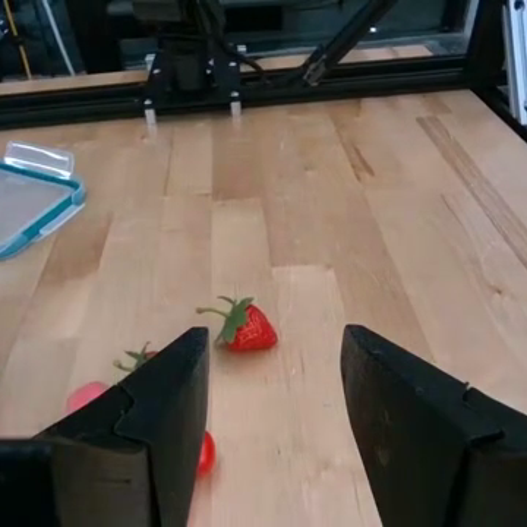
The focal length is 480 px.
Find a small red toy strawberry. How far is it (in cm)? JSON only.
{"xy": [249, 335], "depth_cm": 30.2}
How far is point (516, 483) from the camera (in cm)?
5.0
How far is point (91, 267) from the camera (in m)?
0.39
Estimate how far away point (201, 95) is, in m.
0.59
